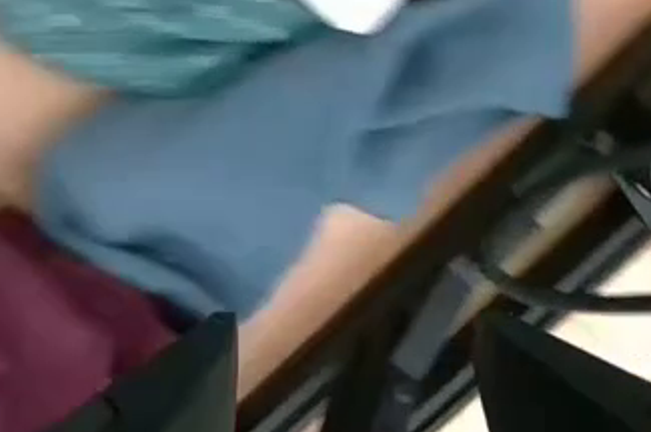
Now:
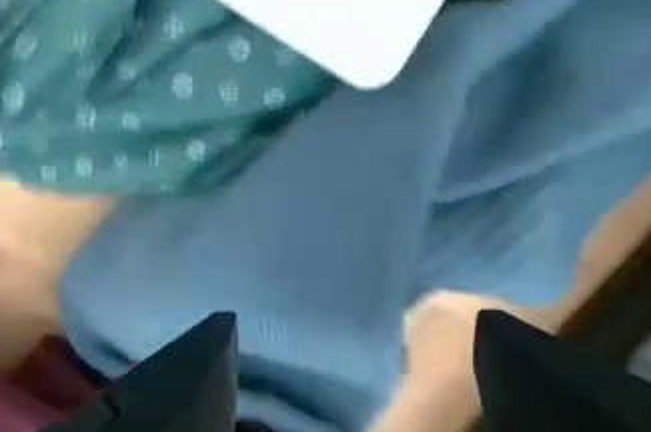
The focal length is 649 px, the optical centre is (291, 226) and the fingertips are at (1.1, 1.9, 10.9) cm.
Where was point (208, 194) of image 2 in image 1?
[196, 99]
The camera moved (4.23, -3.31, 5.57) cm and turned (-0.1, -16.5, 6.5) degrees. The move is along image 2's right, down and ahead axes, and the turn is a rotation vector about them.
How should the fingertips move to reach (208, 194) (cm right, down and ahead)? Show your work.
In image 1: (196, 99)
Lens distortion: small
Corrected for the turn = (196, 99) rotated by (0.1, 16.5, -6.5) degrees = (370, 99)
Shift in x = 370 − 208 = 162 px
Pixels from centre = 370 − 291 = 79 px
Depth = (focal length × move right − pixels from centre × move ahead) ÷ shift = (649 × 4.23 − 79 × 5.57) ÷ 162 = (2745.27 − 440.03) ÷ 162 = 2305.24 ÷ 162 = 14.2 cm
Right of the camera = (x − centre x) × depth ÷ focal length = (208 − 291) × 14.2 ÷ 649 = -1.8 cm
Down from the camera = (y − centre y) × depth ÷ focal length = (194 − 226) × 14.2 ÷ 649 = -0.7 cm
From the fingertips = (right, down, depth) − fingertips = (-1.8, -0.7, 14.2) − (1.1, 1.9, 10.9) = (-2.9, -2.6, 3.3) cm
Is that point where the fingertips would close? no
